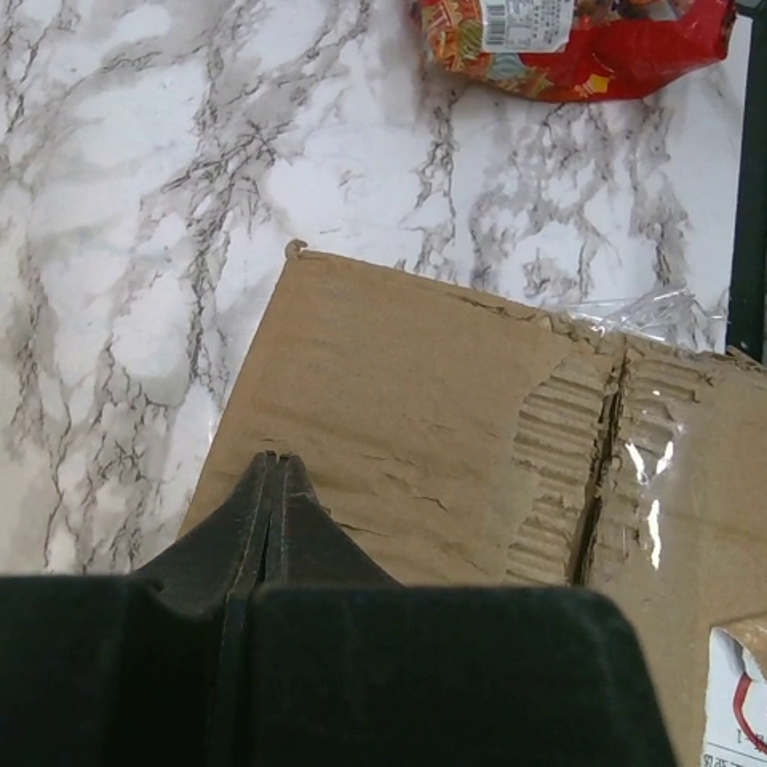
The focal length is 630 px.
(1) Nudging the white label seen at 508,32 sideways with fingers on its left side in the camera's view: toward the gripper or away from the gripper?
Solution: away from the gripper
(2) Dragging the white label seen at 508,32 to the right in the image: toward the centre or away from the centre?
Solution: away from the centre
